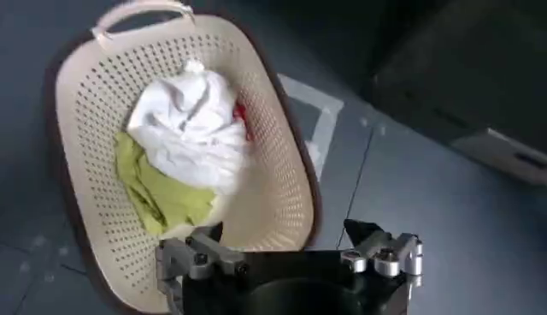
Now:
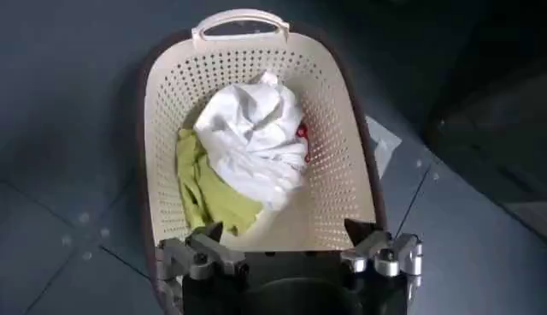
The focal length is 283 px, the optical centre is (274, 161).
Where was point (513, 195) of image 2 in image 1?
[453, 134]
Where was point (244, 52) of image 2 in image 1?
[159, 44]
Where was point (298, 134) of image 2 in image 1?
[234, 115]
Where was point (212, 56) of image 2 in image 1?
[126, 54]
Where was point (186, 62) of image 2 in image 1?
[100, 64]
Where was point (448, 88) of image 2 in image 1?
[381, 44]
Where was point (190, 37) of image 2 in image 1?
[93, 37]
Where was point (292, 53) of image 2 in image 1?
[207, 37]
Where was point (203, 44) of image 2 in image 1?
[111, 43]
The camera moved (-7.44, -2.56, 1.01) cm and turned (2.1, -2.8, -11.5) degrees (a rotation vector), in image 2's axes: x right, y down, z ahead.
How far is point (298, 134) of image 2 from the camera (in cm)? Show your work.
In image 1: (234, 115)
Lens distortion: small
With the camera's turn undone = (234, 115) rotated by (-2.1, 2.8, 11.5) degrees = (257, 120)
Shift in x = 257 - 298 = -41 px
Pixels from centre = 257 - 274 = -17 px
Depth = (focal length * move right - pixels from centre * move ahead) / shift = (283 * (-7.44) - (-17) * 1.01) / (-41) = (-2105.52 - (-17.17)) / (-41) = -2088.35 / (-41) = 50.9 cm
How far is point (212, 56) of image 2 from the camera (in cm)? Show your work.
In image 1: (126, 54)
Lens distortion: small
With the camera's turn undone = (126, 54) rotated by (-2.1, 2.8, 11.5) degrees = (167, 43)
Shift in x = 167 - 212 = -45 px
Pixels from centre = 167 - 274 = -107 px
Depth = (focal length * move right - pixels from centre * move ahead) / shift = (283 * (-7.44) - (-107) * 1.01) / (-45) = (-2105.52 - (-108.07)) / (-45) = -1997.45 / (-45) = 44.4 cm
